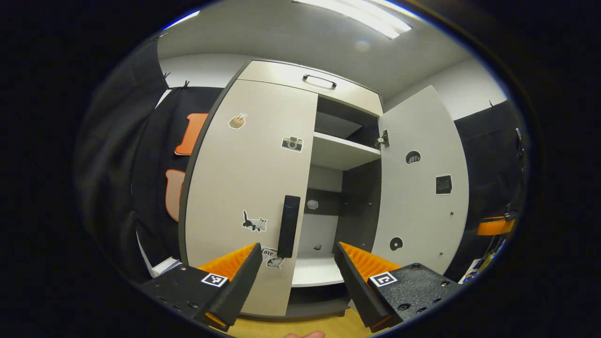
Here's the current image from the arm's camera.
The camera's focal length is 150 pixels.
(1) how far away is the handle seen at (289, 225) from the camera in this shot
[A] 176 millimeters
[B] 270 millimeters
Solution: B
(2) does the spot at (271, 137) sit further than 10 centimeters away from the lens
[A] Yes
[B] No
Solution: A
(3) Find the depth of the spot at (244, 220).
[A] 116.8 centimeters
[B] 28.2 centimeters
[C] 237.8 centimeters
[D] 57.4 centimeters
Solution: B
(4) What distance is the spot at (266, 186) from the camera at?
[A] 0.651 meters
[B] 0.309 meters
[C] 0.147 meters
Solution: B
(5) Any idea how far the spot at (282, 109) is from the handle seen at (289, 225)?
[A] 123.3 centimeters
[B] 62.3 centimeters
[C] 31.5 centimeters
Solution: C
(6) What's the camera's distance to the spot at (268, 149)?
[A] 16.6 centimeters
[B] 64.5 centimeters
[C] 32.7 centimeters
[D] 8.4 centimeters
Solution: C
